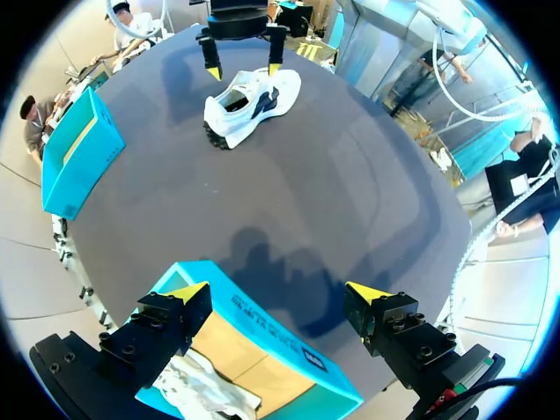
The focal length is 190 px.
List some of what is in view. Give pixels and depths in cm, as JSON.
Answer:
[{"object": "white shoe", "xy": [254, 105], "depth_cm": 33.5}]

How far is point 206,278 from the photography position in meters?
0.232

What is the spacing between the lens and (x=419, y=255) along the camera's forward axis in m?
0.371

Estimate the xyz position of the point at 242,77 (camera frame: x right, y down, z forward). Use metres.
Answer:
(-0.080, -0.288, 0.322)

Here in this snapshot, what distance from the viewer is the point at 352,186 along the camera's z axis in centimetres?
39.2

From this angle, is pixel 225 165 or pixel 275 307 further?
pixel 225 165

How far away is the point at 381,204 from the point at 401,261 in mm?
145

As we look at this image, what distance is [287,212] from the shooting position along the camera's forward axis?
36.4 cm

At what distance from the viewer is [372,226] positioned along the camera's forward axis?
375mm

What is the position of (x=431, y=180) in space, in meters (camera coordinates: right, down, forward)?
(0.468, -0.093, 0.429)

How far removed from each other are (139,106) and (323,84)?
589 mm

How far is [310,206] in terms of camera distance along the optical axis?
372 mm

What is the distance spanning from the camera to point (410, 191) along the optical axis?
0.408 metres

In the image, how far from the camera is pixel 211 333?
11.37 inches

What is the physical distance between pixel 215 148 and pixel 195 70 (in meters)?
0.367

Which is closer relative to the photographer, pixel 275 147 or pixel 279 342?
pixel 279 342

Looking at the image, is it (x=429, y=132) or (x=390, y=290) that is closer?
(x=390, y=290)

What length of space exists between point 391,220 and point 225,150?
412 millimetres
